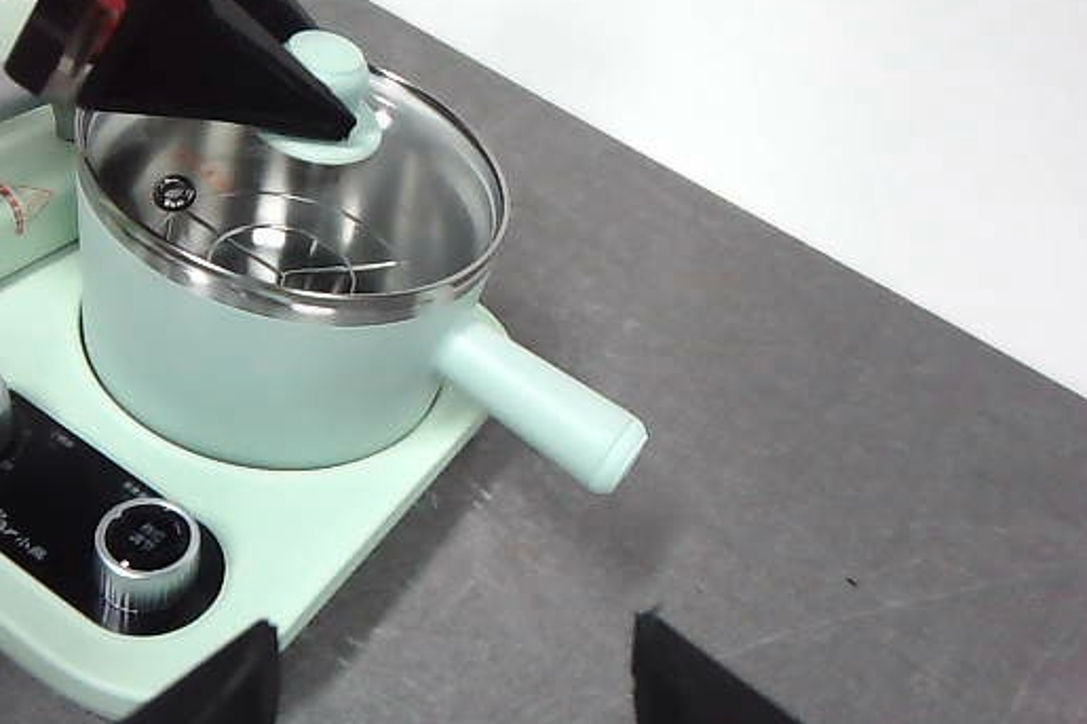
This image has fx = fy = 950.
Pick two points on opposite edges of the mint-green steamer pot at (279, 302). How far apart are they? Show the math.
Real size: about 15.8 cm
Edges: (349, 458), (376, 70)
Size in pixels = sqrt((376 - 349)^2 + (458 - 70)^2) = 389 px
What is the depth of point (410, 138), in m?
0.40
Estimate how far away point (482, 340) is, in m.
0.35
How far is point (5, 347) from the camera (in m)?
0.37
